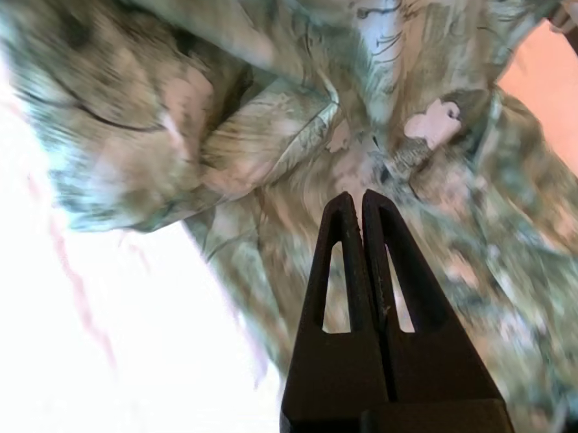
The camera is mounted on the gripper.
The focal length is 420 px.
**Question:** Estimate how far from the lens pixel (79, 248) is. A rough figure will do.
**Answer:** Approximately 46 cm.

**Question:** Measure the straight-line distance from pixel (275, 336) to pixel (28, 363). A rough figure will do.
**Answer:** Approximately 24 cm.

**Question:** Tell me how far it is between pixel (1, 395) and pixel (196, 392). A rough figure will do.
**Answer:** Approximately 18 cm.

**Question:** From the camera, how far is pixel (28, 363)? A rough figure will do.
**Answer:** Approximately 42 cm.

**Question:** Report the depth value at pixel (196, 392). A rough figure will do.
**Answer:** Approximately 42 cm.

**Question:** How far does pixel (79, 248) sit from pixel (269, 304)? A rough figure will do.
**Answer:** Approximately 21 cm.

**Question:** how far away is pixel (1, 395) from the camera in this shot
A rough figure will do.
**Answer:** Approximately 41 cm.

